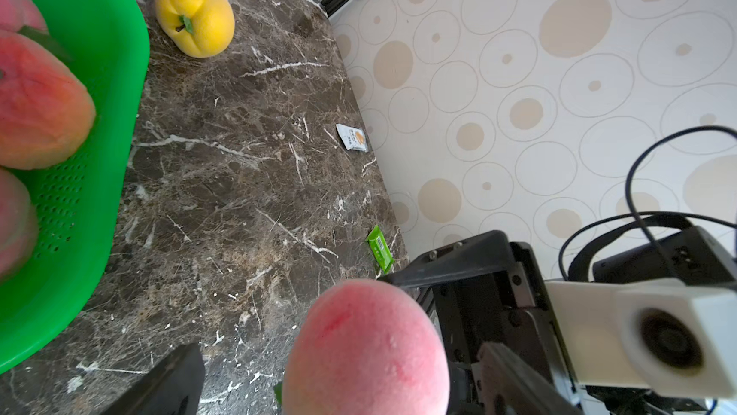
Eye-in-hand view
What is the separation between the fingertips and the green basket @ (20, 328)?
155 mm
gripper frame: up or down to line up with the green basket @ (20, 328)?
down
